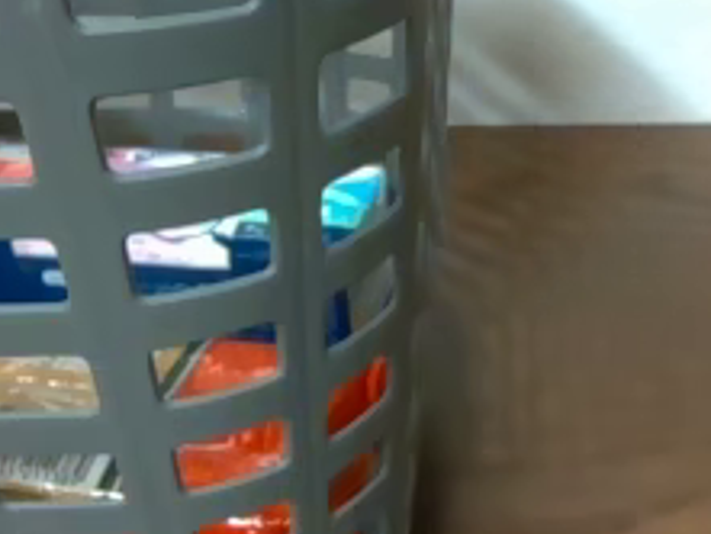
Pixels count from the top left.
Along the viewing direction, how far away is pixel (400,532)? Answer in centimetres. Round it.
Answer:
The depth is 25 cm.
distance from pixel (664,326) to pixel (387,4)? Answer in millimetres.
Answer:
I get 297 mm.
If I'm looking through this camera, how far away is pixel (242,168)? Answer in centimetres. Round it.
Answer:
Close to 16 cm.
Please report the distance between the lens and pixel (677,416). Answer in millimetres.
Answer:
376 mm from the camera.
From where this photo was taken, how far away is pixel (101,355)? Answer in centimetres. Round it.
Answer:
Depth: 17 cm.
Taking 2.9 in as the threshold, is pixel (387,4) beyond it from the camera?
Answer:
yep
